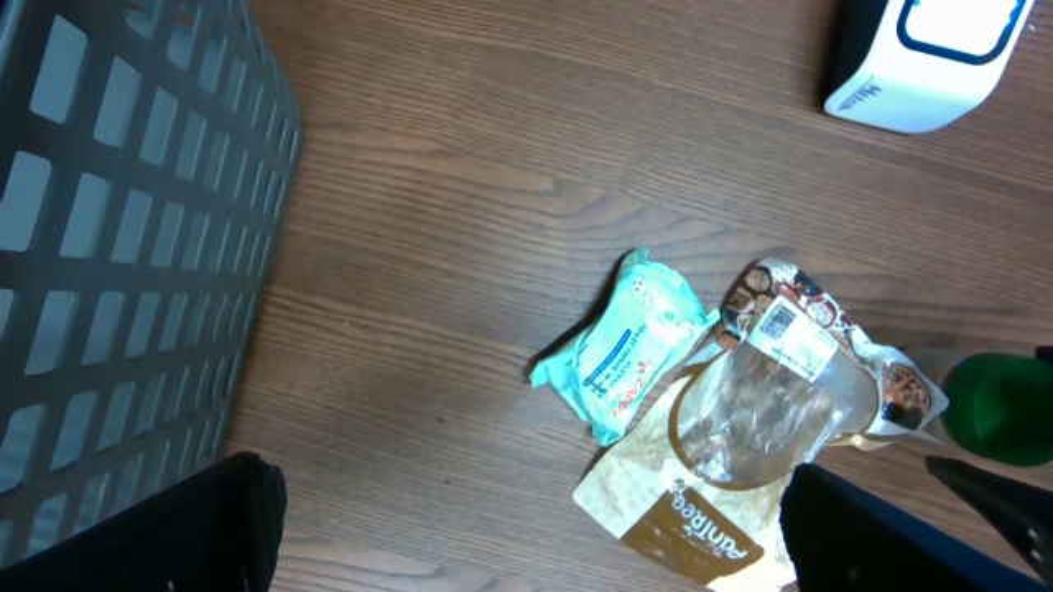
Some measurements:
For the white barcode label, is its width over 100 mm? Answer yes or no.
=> No.
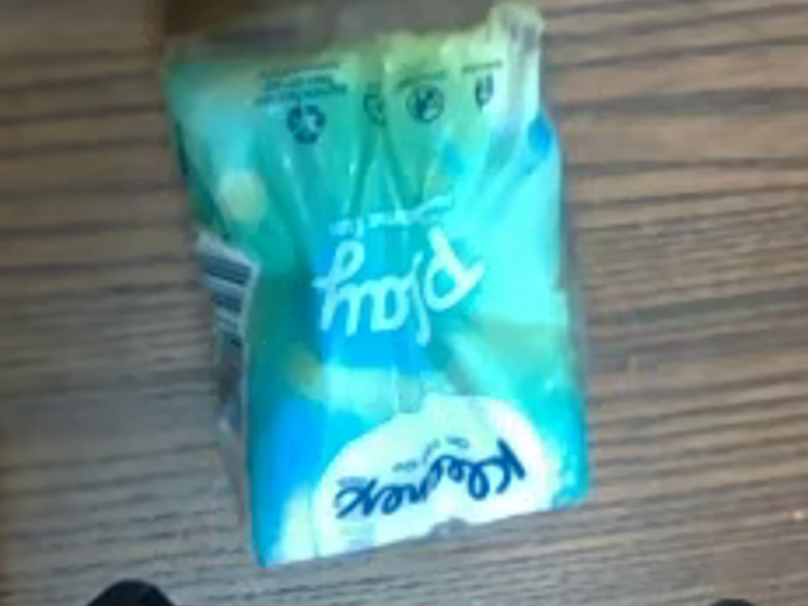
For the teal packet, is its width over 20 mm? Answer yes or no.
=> Yes.
